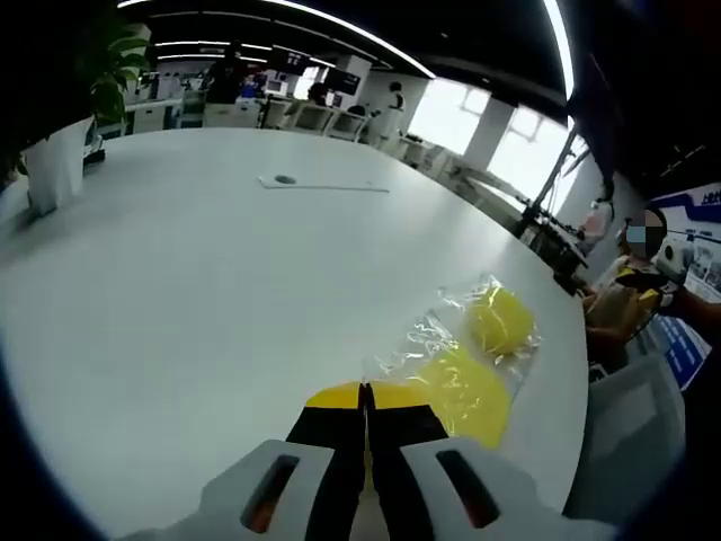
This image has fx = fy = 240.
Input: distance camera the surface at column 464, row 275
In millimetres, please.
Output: Approximately 331 mm.
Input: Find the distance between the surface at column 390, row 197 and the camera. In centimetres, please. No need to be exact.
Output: Approximately 49 cm.
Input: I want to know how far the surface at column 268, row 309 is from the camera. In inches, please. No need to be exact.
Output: Estimated at 7 in.
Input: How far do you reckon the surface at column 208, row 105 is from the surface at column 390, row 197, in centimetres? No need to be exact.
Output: Looks like 245 cm.
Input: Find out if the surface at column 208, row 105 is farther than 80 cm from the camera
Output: yes
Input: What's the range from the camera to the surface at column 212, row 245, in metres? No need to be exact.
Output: The camera is 0.20 m from the surface at column 212, row 245.
